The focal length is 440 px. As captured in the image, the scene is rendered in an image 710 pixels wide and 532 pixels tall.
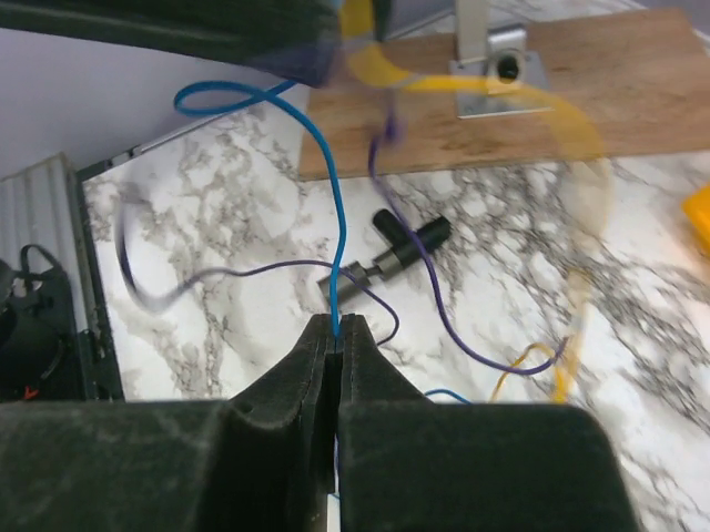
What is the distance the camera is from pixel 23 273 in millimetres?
449

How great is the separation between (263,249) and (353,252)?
90mm

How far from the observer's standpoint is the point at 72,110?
1.716 feet

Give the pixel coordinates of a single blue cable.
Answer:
[337, 201]

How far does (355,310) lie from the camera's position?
0.380 metres

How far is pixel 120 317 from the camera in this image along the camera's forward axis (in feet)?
1.356

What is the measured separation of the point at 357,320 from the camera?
0.443ft

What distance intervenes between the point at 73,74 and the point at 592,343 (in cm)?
60.3

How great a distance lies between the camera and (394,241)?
39.3cm

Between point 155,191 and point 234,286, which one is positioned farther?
point 155,191

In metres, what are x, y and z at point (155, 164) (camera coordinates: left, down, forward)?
(0.244, -0.125, 0.521)

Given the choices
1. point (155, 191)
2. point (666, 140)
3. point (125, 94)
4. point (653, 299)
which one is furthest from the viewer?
point (125, 94)

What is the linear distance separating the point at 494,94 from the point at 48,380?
0.520 meters

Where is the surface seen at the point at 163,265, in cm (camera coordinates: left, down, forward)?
(19.7, -0.3, 43.9)

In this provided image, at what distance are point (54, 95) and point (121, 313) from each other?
0.948 feet

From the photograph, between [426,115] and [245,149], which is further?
[245,149]

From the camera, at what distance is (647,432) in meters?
0.297

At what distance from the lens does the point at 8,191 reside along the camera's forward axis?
53.7 cm
